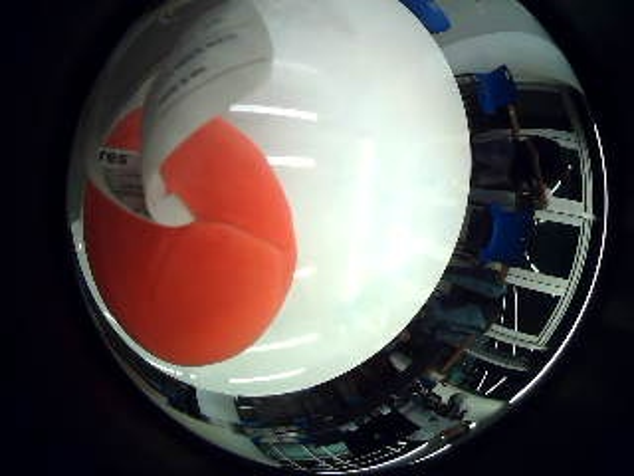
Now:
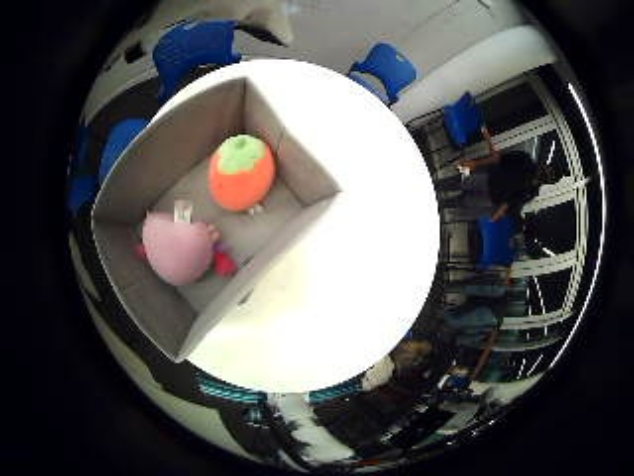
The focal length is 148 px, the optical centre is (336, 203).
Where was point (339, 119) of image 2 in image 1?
out of view
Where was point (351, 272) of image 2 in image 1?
[296, 196]
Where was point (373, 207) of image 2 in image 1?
[382, 75]
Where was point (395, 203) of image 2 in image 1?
[423, 99]
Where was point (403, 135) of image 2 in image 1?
[433, 45]
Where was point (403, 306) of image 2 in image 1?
[404, 298]
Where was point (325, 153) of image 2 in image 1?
out of view
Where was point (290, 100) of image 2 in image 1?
out of view
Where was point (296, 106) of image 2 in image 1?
out of view
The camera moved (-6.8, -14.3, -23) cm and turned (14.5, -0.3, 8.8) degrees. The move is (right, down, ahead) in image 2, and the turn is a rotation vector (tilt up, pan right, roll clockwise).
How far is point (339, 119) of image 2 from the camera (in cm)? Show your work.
Same point in image 1: out of view, so can't triangulate
Depth: about 41.6 cm
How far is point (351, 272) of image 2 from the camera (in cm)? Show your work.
Same point in image 1: (296, 196)
Lens distortion: small
Without the rotation = (296, 196) rotated by (-14.5, 0.3, -8.8) degrees = (298, 240)
Disparity in x = 298 - 351 = -53 px
Pixels from centre = 298 - 336 = -38 px
Depth = (focal length * move right - pixels from centre * move ahead) / disparity = (148 * (-6.8) - (-38) * (-23)) / (-53) = (-1006.4 - 874) / (-53) = -1880.4 / (-53) = 35.5 cm
